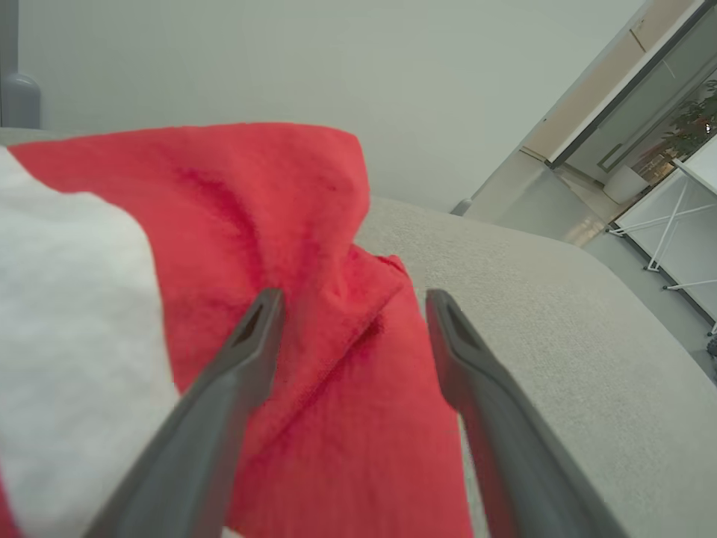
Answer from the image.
**Question:** Which object has the greater depth, point (515, 297) or point (624, 152)? Answer in JSON.
**Answer:** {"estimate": "point (624, 152)"}

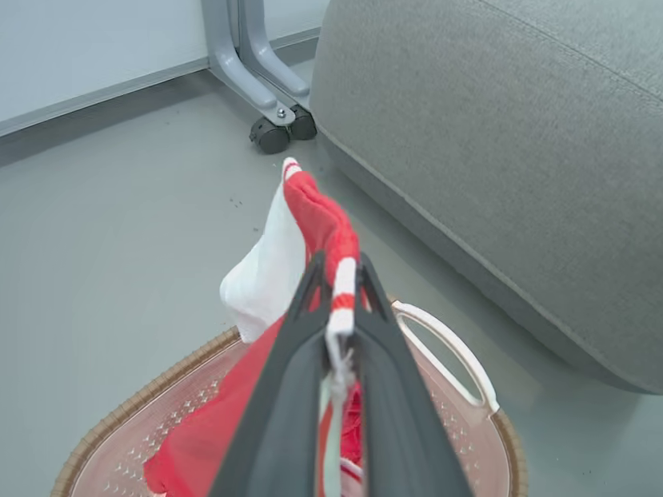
**Question:** Which object has the greater depth, point (474, 417) or point (279, 59)? Answer in JSON.
**Answer:** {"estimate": "point (279, 59)"}

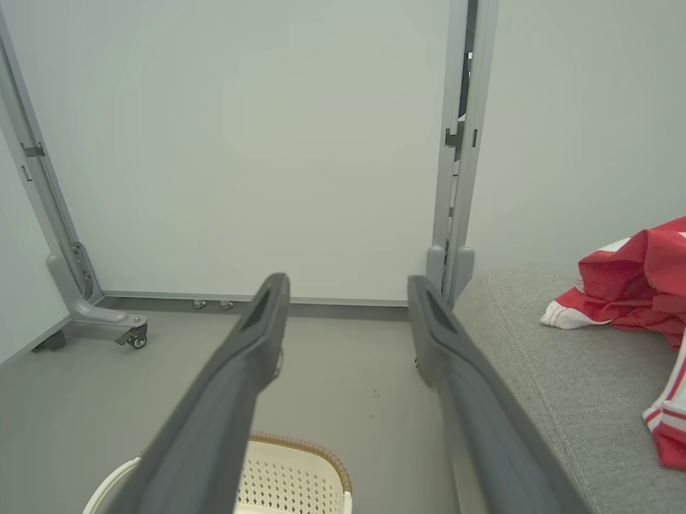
**Question:** Which object has the greater depth, point (146, 94) or point (635, 261)? Answer in JSON.
**Answer:** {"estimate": "point (146, 94)"}

